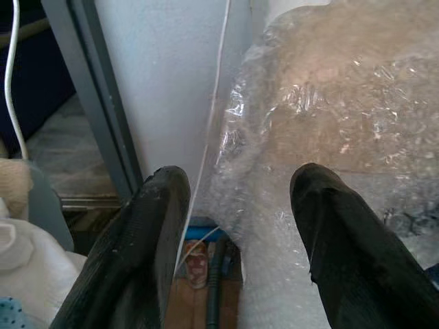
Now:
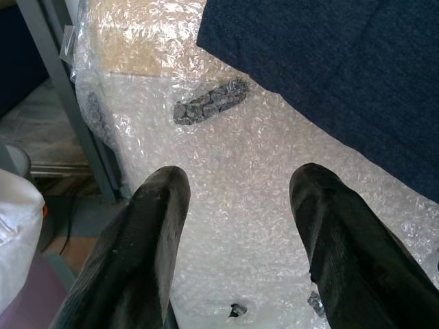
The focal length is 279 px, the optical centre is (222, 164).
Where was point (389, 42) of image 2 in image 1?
out of view
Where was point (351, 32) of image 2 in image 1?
out of view
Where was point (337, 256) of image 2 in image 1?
on the gripper
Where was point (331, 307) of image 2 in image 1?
on the gripper
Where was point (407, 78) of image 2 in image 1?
out of view
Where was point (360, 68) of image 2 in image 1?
out of view
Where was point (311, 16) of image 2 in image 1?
out of view
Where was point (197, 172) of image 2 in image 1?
hidden
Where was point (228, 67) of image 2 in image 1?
out of view
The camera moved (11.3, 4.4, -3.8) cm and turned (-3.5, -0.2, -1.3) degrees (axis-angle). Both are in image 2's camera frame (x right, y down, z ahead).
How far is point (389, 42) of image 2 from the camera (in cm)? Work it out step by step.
Same point in image 1: out of view, so can't triangulate
Estimated depth ≈ 14.1 cm
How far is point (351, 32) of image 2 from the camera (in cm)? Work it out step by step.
Same point in image 1: out of view, so can't triangulate
Estimated depth ≈ 14.2 cm
